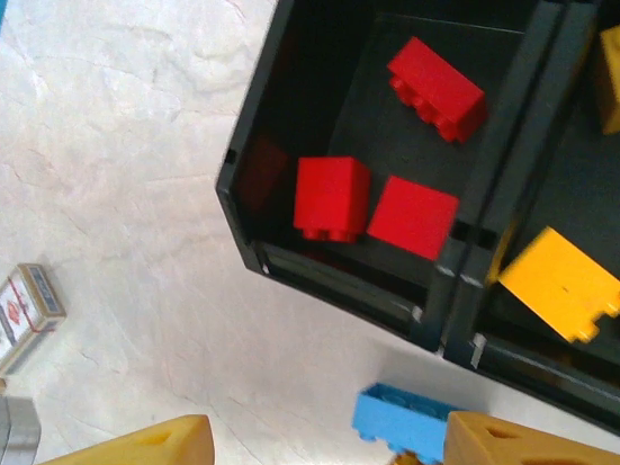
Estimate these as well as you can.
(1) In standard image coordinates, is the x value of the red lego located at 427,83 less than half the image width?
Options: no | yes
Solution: no
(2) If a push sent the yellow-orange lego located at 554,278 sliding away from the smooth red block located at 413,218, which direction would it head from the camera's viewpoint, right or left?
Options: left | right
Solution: right
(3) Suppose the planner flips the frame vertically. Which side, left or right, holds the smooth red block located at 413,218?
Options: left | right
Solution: right
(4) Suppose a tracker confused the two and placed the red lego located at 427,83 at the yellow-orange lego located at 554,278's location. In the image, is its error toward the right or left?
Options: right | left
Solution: right
